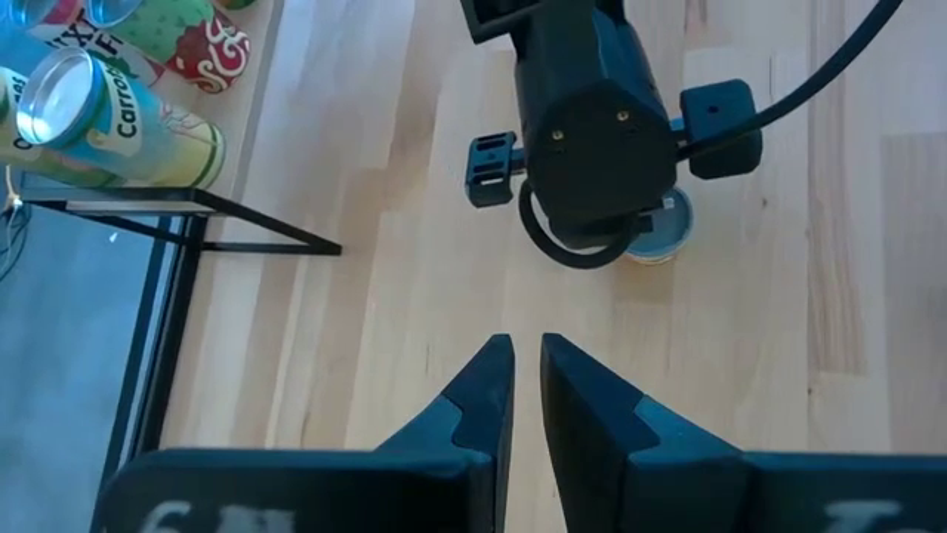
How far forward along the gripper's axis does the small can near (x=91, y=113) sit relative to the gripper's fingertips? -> 21.2 cm
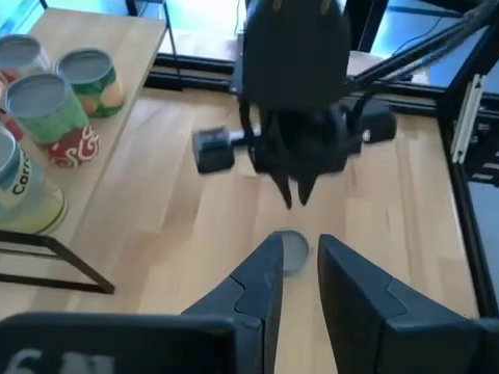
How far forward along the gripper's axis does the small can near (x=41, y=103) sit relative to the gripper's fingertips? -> 24.8 cm
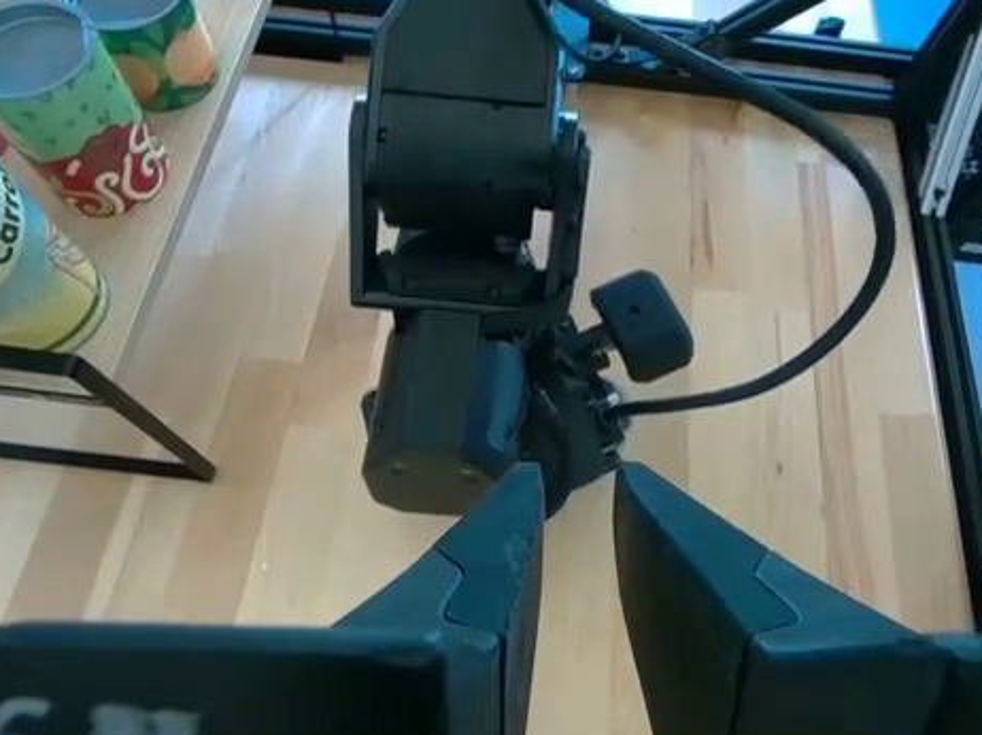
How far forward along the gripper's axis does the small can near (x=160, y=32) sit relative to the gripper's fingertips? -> 30.9 cm
